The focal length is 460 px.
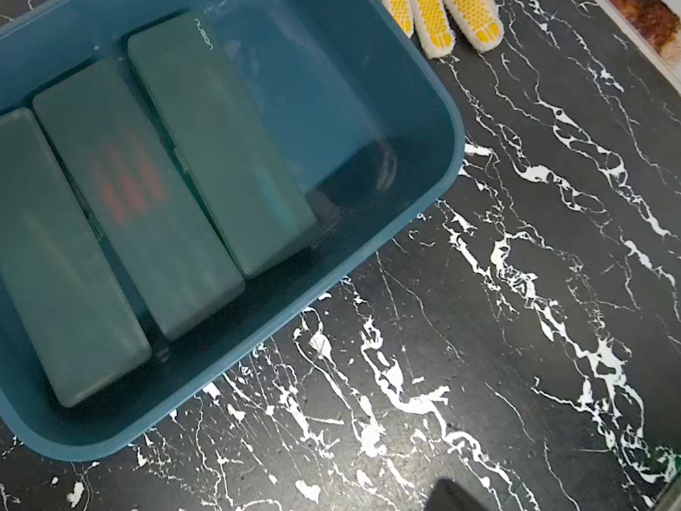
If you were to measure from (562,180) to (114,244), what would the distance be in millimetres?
391

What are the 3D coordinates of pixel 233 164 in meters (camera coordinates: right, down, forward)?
(-0.078, -0.062, 0.328)

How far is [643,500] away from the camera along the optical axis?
0.445m

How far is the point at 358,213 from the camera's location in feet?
1.246

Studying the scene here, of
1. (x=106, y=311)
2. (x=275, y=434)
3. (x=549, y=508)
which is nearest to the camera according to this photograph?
(x=106, y=311)

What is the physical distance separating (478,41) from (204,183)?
0.291 meters

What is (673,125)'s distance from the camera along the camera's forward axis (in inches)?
21.10

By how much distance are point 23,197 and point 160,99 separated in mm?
118

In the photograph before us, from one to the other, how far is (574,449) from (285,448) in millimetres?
231

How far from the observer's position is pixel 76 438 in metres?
0.237

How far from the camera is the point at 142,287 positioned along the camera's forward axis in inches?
11.37

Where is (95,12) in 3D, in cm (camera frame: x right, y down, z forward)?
(-16.8, -16.0, 28.7)

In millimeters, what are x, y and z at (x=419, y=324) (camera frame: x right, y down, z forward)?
(56, 51, 401)

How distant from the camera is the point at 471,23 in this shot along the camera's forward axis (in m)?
0.464

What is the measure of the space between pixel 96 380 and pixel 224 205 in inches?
5.56

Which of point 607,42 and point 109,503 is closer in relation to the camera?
point 109,503

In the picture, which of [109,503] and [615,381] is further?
[615,381]

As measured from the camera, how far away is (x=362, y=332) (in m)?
0.382

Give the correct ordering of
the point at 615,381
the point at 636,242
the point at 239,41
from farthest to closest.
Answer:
the point at 636,242, the point at 615,381, the point at 239,41

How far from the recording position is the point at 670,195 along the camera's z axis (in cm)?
51.8

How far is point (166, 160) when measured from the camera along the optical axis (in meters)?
0.309

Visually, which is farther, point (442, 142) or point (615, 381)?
point (615, 381)

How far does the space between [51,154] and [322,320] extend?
0.233 metres
